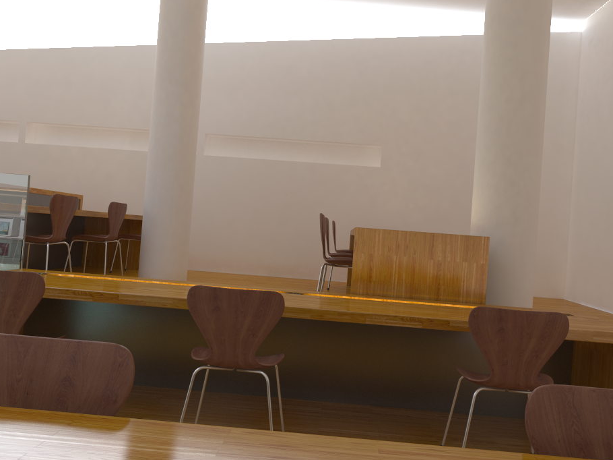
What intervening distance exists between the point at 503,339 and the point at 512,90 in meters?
2.02

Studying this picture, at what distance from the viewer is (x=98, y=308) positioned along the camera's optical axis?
11.3 ft

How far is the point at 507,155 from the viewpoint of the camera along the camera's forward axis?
3.77 m

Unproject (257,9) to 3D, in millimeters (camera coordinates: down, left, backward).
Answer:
(-2683, 595, -7255)

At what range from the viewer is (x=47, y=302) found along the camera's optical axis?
11.3 feet

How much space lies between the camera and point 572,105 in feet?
22.6

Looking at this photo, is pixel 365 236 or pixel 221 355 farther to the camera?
pixel 365 236

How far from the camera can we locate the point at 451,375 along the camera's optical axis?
3.30m

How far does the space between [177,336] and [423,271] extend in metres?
1.44

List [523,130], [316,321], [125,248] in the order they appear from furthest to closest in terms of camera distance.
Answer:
1. [125,248]
2. [523,130]
3. [316,321]

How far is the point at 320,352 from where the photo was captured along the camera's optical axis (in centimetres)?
335

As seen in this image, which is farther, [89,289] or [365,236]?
[365,236]

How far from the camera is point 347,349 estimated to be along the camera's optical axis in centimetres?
334

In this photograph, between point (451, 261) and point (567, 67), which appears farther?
point (567, 67)

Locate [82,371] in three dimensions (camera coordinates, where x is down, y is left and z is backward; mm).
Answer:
(273, 432, -1167)

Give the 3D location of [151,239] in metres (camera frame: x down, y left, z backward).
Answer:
(0.09, 1.36, -5.27)

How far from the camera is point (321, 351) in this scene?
3.35 metres

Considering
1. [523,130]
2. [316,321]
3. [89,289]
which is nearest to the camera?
[89,289]

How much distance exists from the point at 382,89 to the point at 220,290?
204 inches

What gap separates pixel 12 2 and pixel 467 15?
18.3 feet

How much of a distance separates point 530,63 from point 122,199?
5074 millimetres

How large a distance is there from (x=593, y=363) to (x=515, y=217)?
1083 mm

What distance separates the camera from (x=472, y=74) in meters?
6.96
